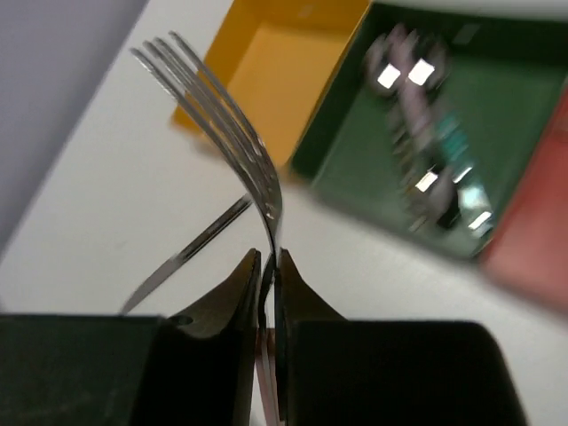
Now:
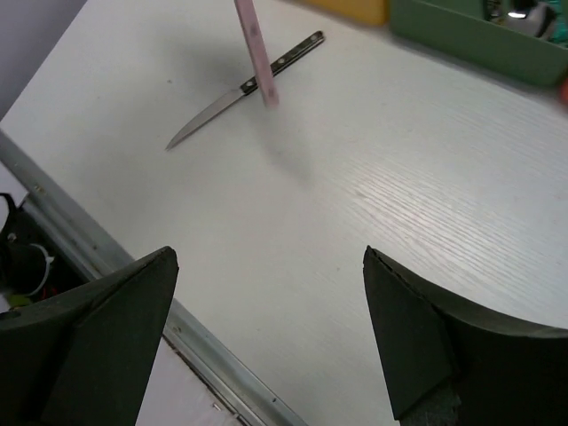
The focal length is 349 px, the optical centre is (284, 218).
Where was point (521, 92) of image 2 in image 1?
[441, 267]
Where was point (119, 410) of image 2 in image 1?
on the gripper
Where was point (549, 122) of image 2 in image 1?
[472, 302]
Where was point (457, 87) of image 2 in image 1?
[378, 259]
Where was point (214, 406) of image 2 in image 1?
out of view
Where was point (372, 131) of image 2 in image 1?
hidden
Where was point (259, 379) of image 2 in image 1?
out of view
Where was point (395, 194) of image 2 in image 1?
hidden
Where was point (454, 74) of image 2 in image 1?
[375, 244]
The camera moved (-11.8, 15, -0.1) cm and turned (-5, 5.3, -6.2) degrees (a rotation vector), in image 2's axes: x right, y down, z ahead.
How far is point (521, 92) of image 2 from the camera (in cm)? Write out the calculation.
Same point in image 1: (441, 267)
Lens distortion: small
Without the rotation = (441, 267) rotated by (5, -5.3, 6.2) degrees = (398, 249)
Shift in y = 249 - 92 = 157 px
Pixels from centre = 249 - 218 = 31 px
Depth = (focal length × move down - pixels from centre × move ahead) / shift = (349 × 15 - 31 × (-0.1)) / 157 = (5235 - (-3.1)) / 157 = 5238.1 / 157 = 33.4 cm
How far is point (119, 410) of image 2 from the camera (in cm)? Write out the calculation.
Same point in image 1: it moves with the camera, so can't triangulate
Depth ≈ 9.9 cm
